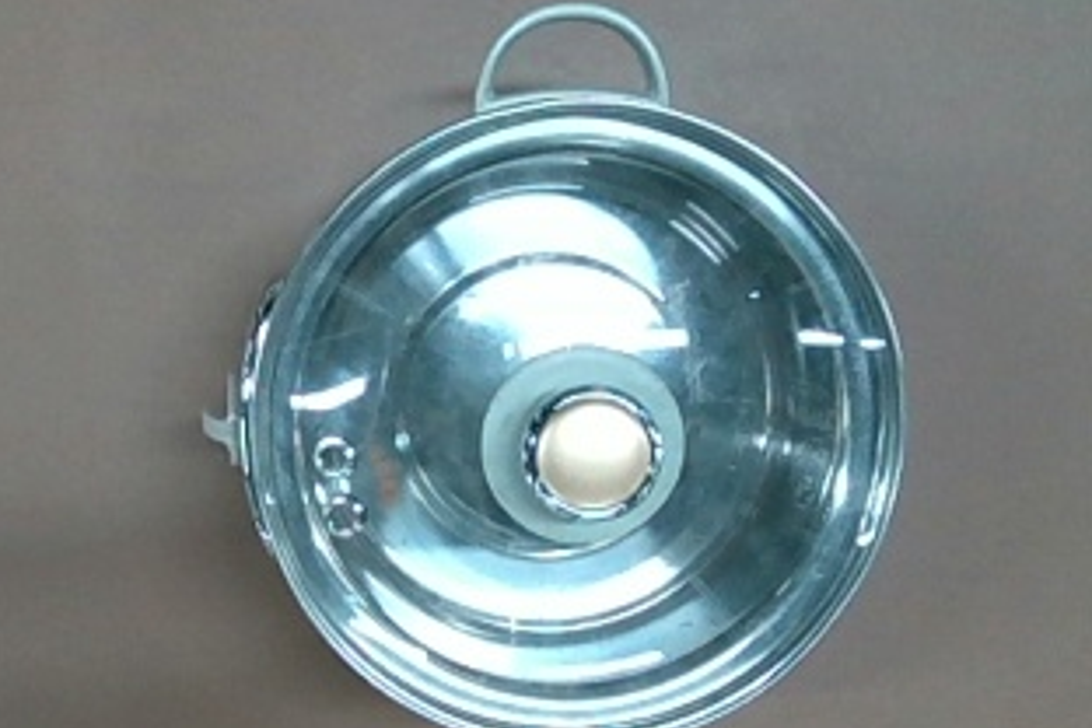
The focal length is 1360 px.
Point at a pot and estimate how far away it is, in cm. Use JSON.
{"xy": [561, 421], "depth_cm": 45.2}
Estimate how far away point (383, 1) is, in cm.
60.5
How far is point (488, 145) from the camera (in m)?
0.49
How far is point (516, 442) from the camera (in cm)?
46.1
